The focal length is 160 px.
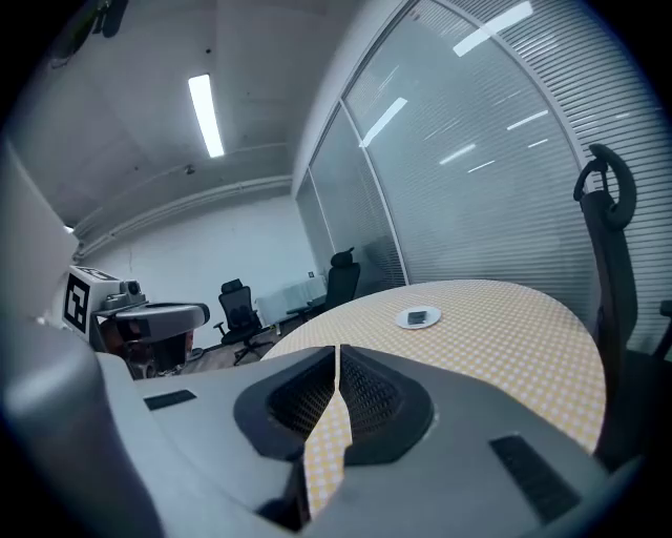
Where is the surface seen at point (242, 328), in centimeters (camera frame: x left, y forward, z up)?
(134.4, 198.5, -85.4)

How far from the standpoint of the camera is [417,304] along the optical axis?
1.973ft

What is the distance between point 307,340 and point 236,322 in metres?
2.07

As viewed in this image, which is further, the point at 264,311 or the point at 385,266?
the point at 264,311

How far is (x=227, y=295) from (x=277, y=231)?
149.4 centimetres

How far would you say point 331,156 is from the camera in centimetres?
145.7

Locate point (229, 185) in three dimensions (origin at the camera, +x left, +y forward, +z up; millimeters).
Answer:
(1797, 2187, 1395)

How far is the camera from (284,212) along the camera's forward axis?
2981 millimetres

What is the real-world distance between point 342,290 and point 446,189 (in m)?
1.07

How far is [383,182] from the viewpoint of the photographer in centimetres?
102.4

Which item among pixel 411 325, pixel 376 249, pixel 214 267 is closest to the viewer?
pixel 411 325

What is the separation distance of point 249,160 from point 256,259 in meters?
1.90

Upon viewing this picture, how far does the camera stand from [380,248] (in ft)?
4.26

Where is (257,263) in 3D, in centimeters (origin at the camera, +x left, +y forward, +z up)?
(147.6, 279.4, 9.8)

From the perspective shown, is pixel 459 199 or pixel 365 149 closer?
pixel 459 199

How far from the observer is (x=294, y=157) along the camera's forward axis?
223.5cm

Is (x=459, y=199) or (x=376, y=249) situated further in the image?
(x=376, y=249)

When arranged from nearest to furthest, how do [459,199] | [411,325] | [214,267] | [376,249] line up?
[411,325]
[459,199]
[376,249]
[214,267]

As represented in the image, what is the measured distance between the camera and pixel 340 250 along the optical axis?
6.404 feet

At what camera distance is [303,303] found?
8.623 feet

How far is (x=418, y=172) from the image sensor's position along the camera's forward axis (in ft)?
2.53

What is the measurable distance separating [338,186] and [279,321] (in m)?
2.14

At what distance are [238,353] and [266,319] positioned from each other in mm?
652
